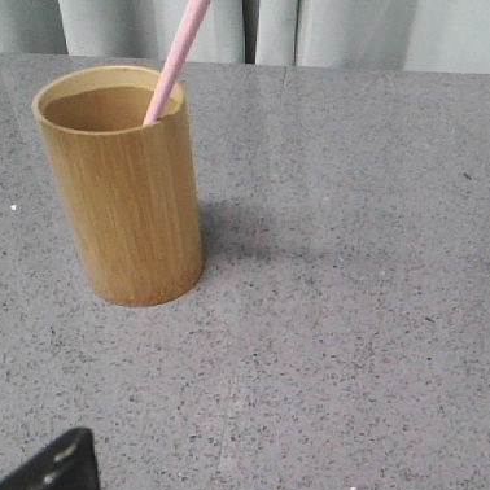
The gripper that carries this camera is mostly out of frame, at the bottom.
Q: from the fingertips, is the pink chopstick under 100 millimeters away
Write 1 for yes and 0 for no.
A: 0
Q: Move the jaws to point at the wooden cup: how far each way? Give it in millimeters. Reply in plain English.
A: Shift it 98 millimeters to the left and 11 millimeters up.
Q: By how much should the gripper move forward to bring its tips level with the wooden cup? Give it in millimeters. Reply in plain English.
A: I'd say 247 millimeters.
